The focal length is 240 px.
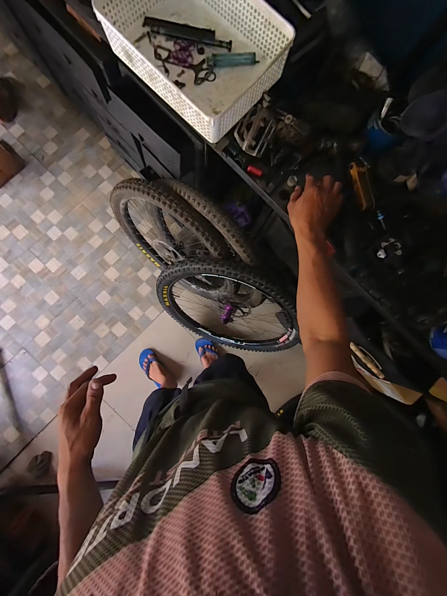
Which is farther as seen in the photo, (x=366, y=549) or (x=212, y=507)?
(x=212, y=507)

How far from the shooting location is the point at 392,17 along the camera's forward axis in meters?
0.515

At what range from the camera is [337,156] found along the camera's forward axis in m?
0.612

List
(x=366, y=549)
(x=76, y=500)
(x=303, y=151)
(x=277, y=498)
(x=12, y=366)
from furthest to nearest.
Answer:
(x=12, y=366), (x=303, y=151), (x=76, y=500), (x=277, y=498), (x=366, y=549)

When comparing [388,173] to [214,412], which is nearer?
[214,412]

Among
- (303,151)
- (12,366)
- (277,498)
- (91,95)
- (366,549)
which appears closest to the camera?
(366,549)

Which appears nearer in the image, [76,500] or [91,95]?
[76,500]

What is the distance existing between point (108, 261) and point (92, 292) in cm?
19.9

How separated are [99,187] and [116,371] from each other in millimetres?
1052

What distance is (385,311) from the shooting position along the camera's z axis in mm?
635

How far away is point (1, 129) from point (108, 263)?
948 millimetres

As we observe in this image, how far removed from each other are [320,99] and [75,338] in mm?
1473

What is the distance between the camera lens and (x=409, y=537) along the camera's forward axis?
15.7cm

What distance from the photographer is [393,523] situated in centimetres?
16.5

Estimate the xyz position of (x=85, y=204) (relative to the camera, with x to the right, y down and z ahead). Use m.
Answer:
(-0.795, -0.536, 1.406)

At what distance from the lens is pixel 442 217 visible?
64.6 cm

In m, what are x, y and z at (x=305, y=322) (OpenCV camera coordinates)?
(0.155, 0.046, 0.460)

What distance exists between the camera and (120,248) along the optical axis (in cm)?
141.0

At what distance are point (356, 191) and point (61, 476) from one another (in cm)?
83.8

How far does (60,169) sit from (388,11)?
5.158 feet

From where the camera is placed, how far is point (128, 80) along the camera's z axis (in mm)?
757

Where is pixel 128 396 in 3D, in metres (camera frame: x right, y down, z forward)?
(-0.539, 0.557, 1.383)

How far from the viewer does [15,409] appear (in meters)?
1.328
